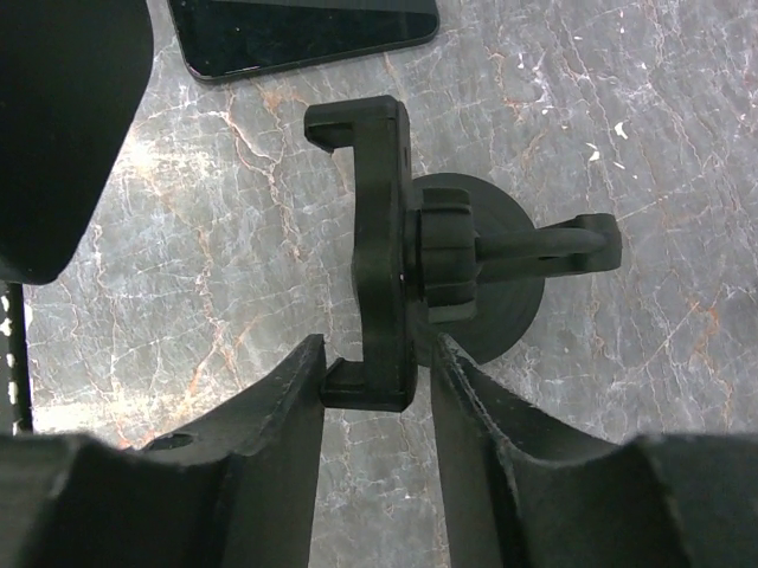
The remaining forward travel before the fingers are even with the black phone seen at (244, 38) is 19.8cm.
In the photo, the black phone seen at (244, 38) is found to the left of the gripper.
